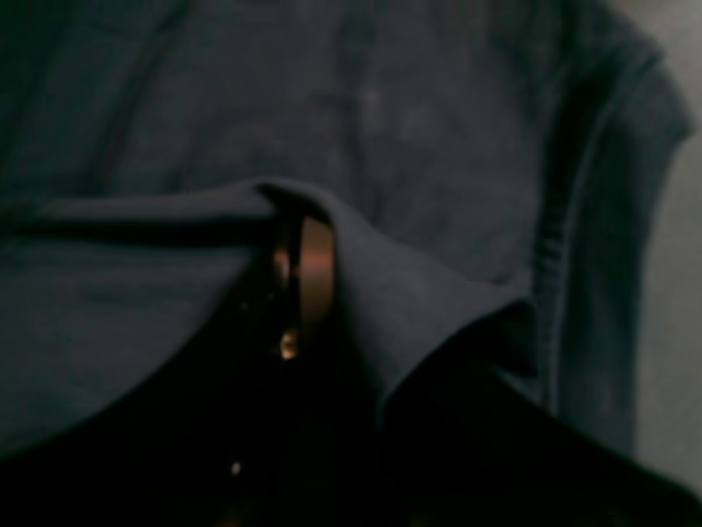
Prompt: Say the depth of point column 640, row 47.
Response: 12.7 cm.

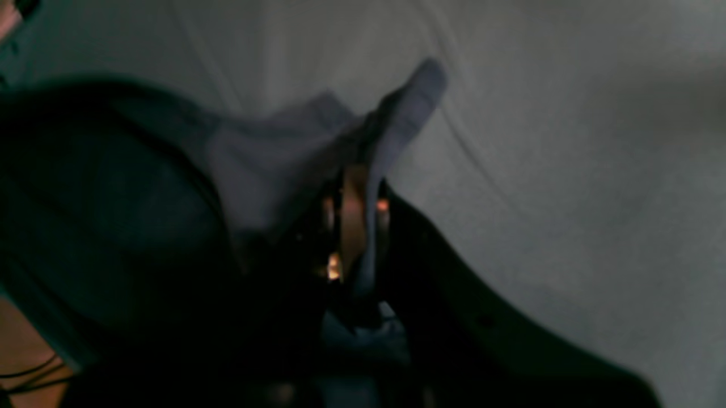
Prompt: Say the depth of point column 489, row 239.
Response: 17.3 cm.

